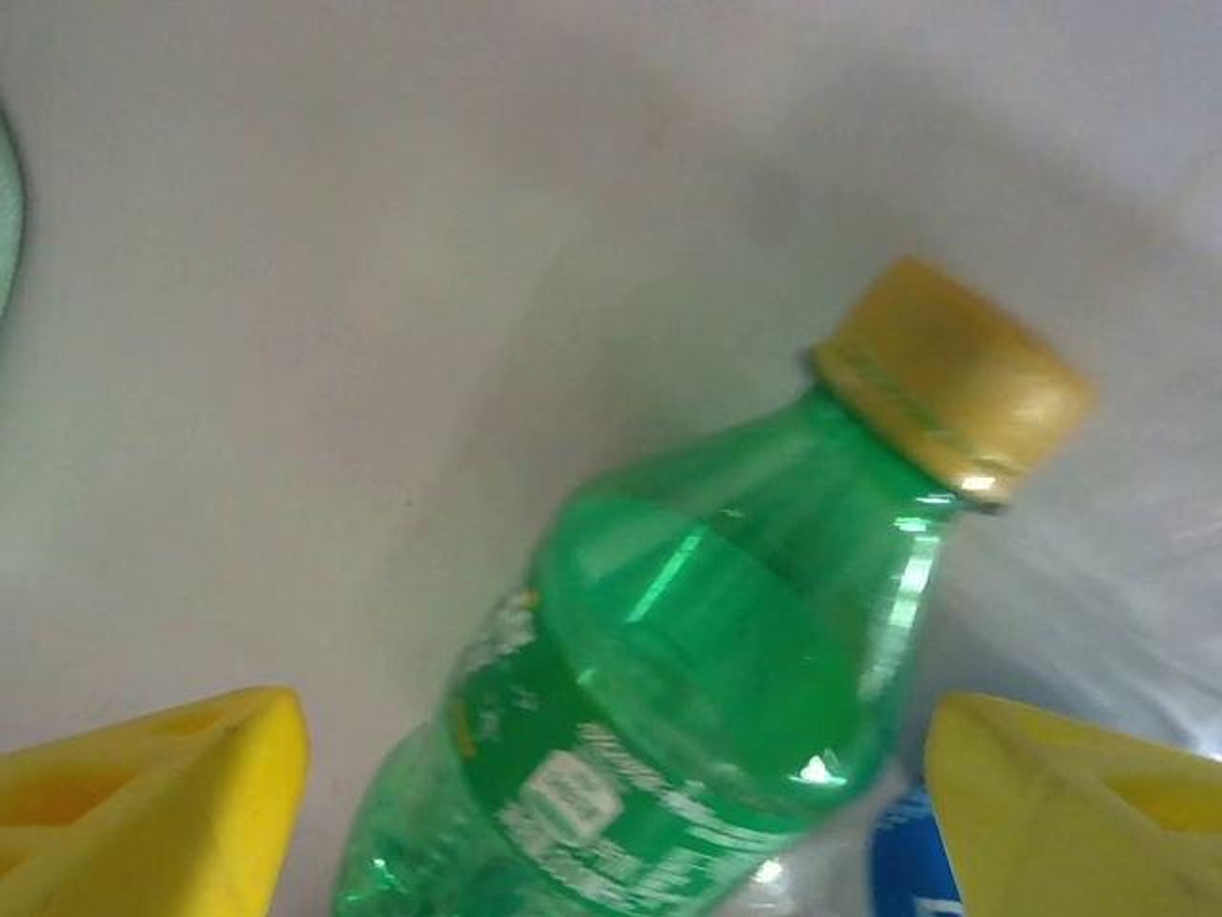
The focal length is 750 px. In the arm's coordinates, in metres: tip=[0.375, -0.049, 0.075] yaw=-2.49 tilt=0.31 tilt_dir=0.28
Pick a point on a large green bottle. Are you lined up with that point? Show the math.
Large green bottle: at (680, 696)
Going straight down, the gripper lands at: (618, 727)
Offset right in the picture ≈ 0.007 m
Offset up in the picture ≈ 0.005 m
Picture right, in the arm's axes = (cos(yaw), sin(yaw)) = (cos(-2.49), sin(-2.49)) = (-0.795, -0.606)
Picture up, in the arm's axes = (-sin(yaw), cos(yaw)) = (0.606, -0.795)
Move = offset right × picture right + offset up × picture up = 0.007 × (-0.795, -0.606) + 0.005 × (0.606, -0.795) = (-0.003, -0.008) m
New position = tip + move = (0.375, -0.049) + (-0.003, -0.008) = (0.372, -0.057) m
Length of the move = √((-0.003)² + (-0.008)²) = 0.009 m
Lined up (within 0.02 m)? 0.009 < 0.02, so yes
